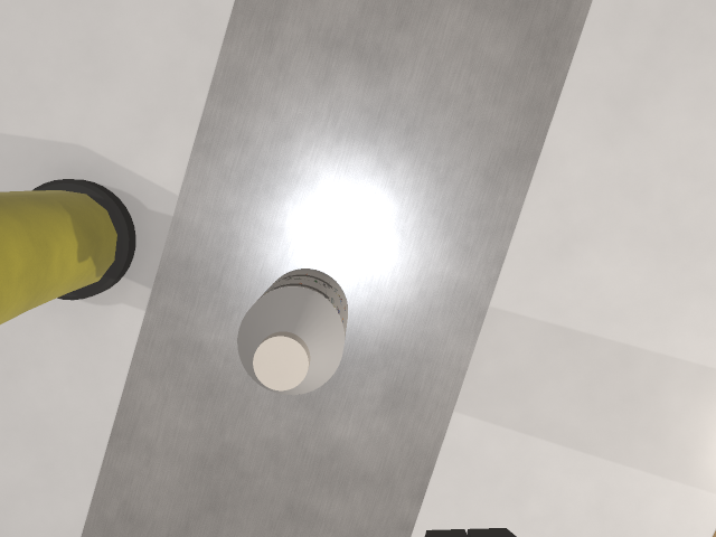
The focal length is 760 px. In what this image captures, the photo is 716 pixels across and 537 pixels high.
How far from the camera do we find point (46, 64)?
0.567 meters

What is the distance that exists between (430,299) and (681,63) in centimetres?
25.3

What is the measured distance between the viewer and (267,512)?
1.977 feet

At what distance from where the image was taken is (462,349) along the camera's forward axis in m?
0.587

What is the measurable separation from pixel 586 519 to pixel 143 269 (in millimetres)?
396

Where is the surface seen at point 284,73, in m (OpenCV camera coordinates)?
(-0.054, -0.145, 0.566)

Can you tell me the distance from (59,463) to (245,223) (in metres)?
0.242

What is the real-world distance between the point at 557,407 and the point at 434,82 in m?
0.265

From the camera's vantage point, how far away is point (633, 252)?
57.8 cm

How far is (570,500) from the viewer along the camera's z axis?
1.966ft

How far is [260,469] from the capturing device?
23.57 inches

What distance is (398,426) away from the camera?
0.594m

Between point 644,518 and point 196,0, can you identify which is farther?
point 644,518

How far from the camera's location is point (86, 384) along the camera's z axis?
23.35 inches

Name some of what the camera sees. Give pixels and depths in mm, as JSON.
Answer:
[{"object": "bottle", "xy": [294, 332], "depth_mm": 429}]

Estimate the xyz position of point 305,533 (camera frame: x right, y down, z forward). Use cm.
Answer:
(-4.1, 20.9, 60.4)
